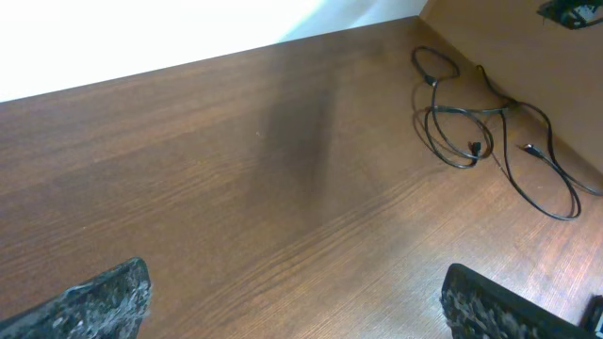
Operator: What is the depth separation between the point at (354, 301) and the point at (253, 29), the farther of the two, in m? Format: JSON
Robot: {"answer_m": 0.188}
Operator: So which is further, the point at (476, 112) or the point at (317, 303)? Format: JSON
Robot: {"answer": "point at (476, 112)"}
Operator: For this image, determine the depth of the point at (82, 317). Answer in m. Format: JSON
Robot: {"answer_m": 0.066}
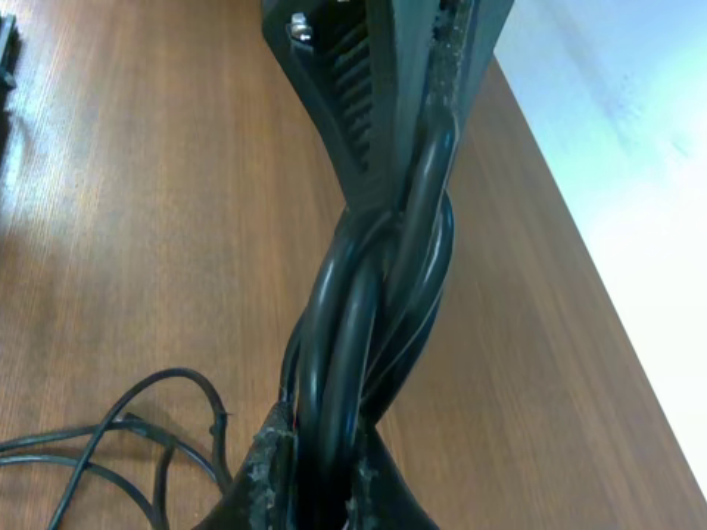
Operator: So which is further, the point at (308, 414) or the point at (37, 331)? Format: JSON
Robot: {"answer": "point at (37, 331)"}
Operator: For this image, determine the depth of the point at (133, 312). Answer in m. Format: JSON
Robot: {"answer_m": 0.394}
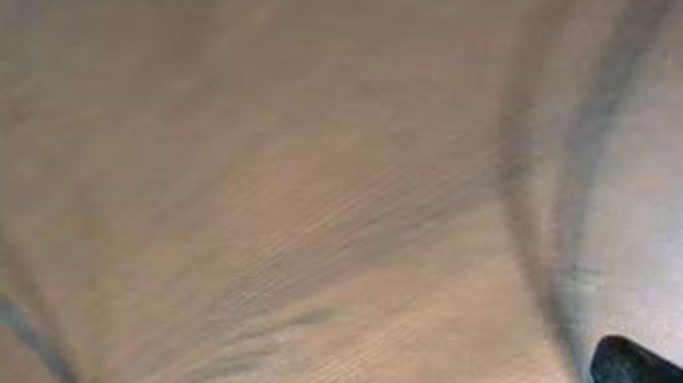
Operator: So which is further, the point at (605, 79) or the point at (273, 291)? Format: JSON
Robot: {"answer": "point at (273, 291)"}
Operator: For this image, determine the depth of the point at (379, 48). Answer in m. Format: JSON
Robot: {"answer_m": 0.299}
